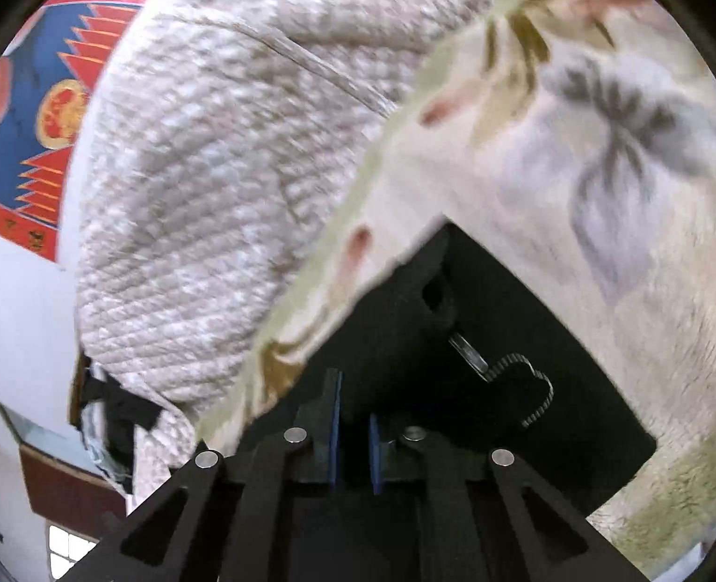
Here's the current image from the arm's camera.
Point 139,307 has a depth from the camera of 468 millimetres.
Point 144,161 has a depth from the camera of 305 millimetres.
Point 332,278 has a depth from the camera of 338 millimetres.
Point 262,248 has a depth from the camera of 432 millimetres.
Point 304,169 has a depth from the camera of 396 millimetres.
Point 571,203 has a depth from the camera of 121 millimetres.
